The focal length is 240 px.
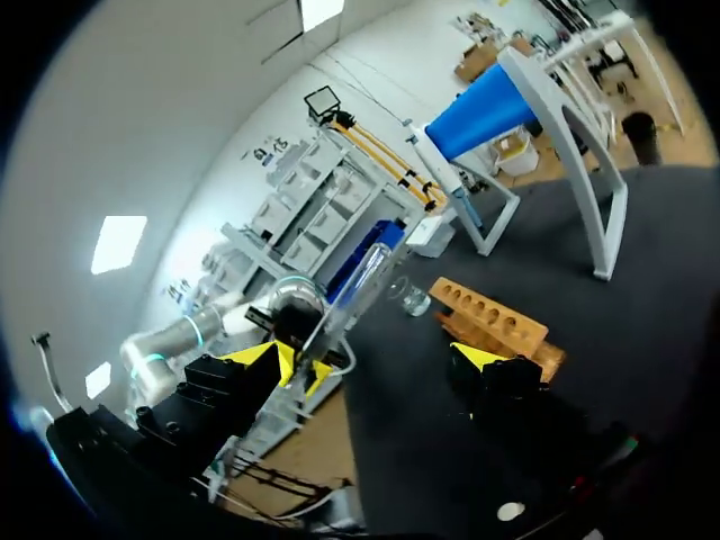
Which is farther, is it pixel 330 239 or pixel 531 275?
pixel 330 239

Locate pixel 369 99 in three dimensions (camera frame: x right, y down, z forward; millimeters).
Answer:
(57, -1883, 2268)

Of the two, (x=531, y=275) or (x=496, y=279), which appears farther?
(x=496, y=279)

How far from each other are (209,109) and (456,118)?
2.31m

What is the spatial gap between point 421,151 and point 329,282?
218.1 cm

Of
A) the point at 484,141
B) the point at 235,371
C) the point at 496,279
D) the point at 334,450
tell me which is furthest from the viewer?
the point at 334,450

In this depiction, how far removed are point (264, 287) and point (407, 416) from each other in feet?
6.34

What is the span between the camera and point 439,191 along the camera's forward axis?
2383 millimetres

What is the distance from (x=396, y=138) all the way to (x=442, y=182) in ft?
7.76

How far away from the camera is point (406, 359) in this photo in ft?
1.51

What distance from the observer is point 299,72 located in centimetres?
211.2

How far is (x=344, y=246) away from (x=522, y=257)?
216.6 centimetres

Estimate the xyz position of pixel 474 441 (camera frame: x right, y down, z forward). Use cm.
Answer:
(13.6, 22.1, 20.8)

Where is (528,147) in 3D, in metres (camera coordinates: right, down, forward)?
(1.482, -1.042, 1.582)

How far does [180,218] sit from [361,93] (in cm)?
259.8

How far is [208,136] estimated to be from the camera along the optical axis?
176.1 cm

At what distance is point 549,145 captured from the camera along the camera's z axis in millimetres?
1574

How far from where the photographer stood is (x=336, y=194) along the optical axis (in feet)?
5.95

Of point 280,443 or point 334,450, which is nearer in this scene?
point 334,450

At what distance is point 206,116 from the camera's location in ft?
4.96

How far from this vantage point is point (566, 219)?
0.29 m

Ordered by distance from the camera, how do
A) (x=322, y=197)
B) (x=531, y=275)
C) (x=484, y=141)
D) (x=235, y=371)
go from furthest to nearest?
(x=322, y=197) > (x=531, y=275) > (x=484, y=141) > (x=235, y=371)

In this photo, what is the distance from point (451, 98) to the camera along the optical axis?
93.57 inches
